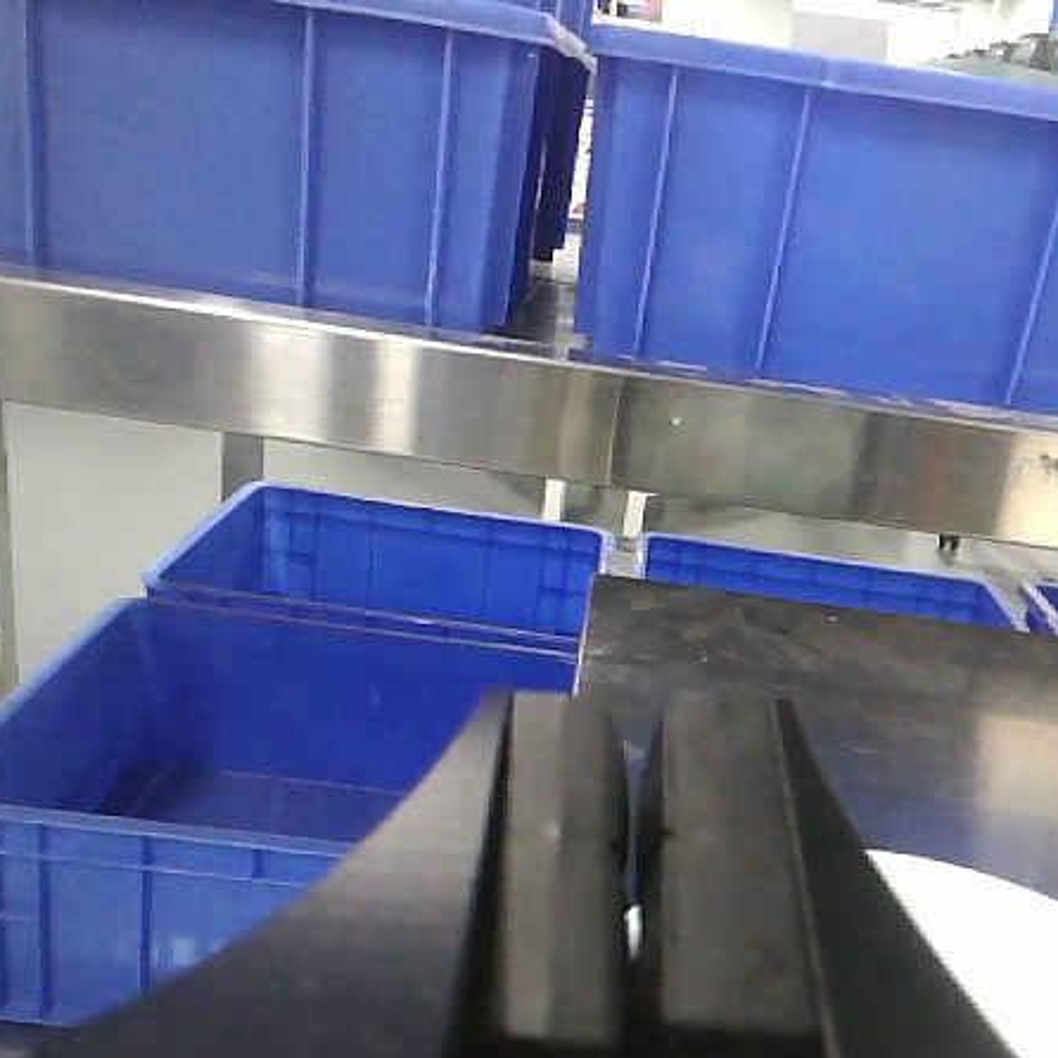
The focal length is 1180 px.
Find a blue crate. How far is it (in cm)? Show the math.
Location: (812, 219)
Edges: (898, 395), (942, 71)
Span in the image = sqrt((942 - 898)^2 + (395 - 71)^2) = 327 px
True span ≈ 15.3 cm
Distance from the camera = focal length * true span / span in the image = 1180 * 15.3 / 327 = 55.2 cm
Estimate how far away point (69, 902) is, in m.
0.779
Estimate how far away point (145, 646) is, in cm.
109.0
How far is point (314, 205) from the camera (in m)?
0.568
